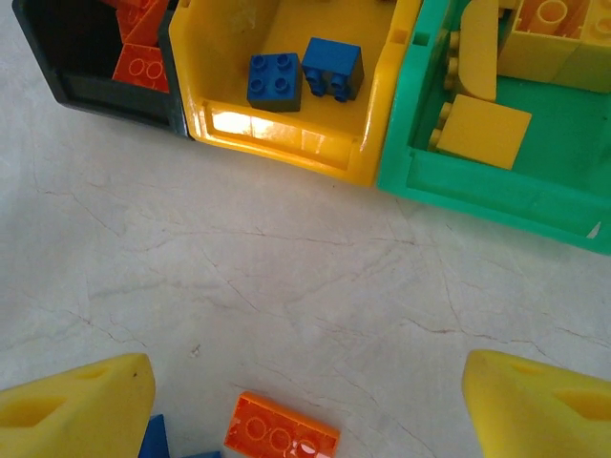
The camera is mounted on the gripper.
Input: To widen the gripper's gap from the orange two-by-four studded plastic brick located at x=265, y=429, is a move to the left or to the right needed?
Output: right
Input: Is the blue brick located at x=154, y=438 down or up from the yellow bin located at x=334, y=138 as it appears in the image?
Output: down
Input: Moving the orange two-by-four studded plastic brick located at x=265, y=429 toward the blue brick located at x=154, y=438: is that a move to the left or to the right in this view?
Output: left
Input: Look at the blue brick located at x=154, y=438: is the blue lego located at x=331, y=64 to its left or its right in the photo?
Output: right
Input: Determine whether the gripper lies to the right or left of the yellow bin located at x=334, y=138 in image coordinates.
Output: left
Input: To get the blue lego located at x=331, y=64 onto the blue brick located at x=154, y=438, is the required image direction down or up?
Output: down
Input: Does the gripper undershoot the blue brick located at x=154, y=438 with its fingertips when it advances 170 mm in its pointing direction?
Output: no
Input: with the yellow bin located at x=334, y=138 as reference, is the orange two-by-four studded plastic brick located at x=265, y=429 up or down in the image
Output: down
